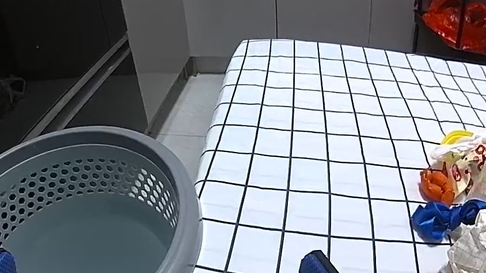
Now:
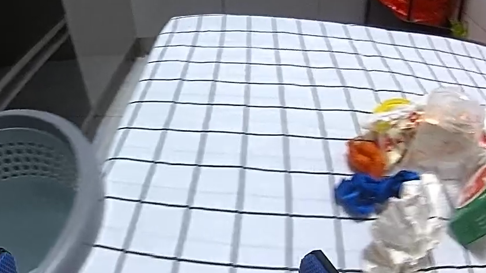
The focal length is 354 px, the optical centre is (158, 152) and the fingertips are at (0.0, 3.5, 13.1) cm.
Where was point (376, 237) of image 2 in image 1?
[452, 260]
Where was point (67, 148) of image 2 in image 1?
[155, 166]
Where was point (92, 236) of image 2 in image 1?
[194, 257]
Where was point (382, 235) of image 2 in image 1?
[457, 258]
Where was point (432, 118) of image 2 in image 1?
out of view
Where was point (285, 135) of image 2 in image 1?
[363, 163]
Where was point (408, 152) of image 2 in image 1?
[474, 182]
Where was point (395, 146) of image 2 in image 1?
[463, 176]
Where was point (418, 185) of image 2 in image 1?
out of view
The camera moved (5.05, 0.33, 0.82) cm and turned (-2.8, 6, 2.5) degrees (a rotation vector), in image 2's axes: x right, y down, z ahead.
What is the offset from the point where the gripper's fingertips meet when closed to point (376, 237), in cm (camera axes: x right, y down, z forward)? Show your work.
Same point in image 1: (452, 260)
Lens distortion: too large to triangulate
Depth: about 19.4 cm
Right of the camera: about 14.2 cm
Down from the camera: about 5.5 cm
Offset = (right, down, depth) - fingertips = (14.2, 5.5, 19.4) - (0.0, 3.5, 13.1) = (14.2, 2.0, 6.3) cm
Is that point where the fingertips would close? no
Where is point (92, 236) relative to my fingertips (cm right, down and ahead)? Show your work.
Same point in image 1: (194, 257)
Lens distortion: small
Corrected for the turn = (194, 257) rotated by (2.8, -6, -2.5) degrees = (161, 237)
Disparity in x = 161 - 92 = 69 px
Pixels from centre = 161 - 158 = 3 px
Depth = (focal length * move right - pixels from centre * move ahead) / disparity = (354 * 5.05 - 3 * 0.82) / 69 = (1787.7 - 2.46) / 69 = 1785.24 / 69 = 25.9 cm
Right of the camera: about -4.9 cm
Down from the camera: about 6.3 cm
Offset = (right, down, depth) - fingertips = (-4.9, 6.3, 25.9) - (0.0, 3.5, 13.1) = (-4.9, 2.8, 12.8) cm
Is that point where the fingertips would close? no
